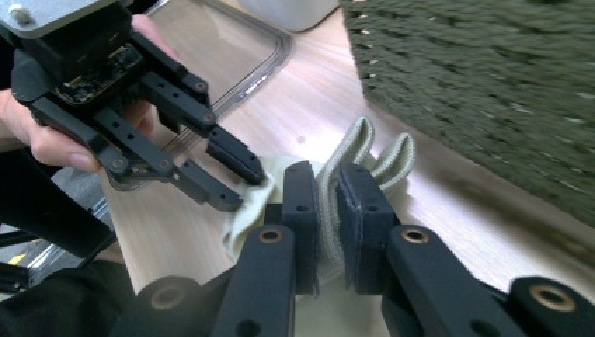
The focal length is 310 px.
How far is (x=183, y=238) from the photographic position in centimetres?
20.7

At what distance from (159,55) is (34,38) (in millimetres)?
62

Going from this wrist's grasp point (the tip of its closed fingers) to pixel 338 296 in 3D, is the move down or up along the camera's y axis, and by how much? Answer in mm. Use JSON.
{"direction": "down", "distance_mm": 55}

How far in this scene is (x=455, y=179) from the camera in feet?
0.52

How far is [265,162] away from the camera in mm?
199

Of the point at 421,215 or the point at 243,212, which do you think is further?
the point at 243,212

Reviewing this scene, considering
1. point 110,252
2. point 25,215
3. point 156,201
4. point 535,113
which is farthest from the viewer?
point 25,215

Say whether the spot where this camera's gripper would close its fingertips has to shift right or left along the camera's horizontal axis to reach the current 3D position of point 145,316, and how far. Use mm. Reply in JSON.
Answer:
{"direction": "left", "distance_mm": 34}

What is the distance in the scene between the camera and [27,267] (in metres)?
1.29

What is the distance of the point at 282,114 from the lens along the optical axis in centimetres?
23.2

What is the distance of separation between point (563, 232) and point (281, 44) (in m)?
0.24

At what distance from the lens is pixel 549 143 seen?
0.12 m

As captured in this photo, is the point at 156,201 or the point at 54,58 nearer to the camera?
the point at 54,58

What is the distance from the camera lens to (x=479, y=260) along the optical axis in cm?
13.6

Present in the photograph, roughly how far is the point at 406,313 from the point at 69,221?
0.53 m

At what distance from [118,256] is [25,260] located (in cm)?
143.1

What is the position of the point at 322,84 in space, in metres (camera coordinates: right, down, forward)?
(0.020, -0.063, 0.232)

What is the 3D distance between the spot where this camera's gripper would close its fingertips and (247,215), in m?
0.07

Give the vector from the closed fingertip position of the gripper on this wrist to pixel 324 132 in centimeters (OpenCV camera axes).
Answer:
(1.1, -3.2, 9.5)

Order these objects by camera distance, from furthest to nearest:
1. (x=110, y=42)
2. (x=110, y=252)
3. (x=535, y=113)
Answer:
(x=110, y=252) → (x=110, y=42) → (x=535, y=113)

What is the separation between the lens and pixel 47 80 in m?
0.16

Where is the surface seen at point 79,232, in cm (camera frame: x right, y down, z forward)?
(-33.0, 9.8, 46.0)

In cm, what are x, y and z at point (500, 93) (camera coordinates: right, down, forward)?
(7.9, -2.9, 11.6)

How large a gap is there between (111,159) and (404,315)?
15.4 cm

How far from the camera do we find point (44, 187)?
0.41 metres

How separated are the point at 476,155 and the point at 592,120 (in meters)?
0.06
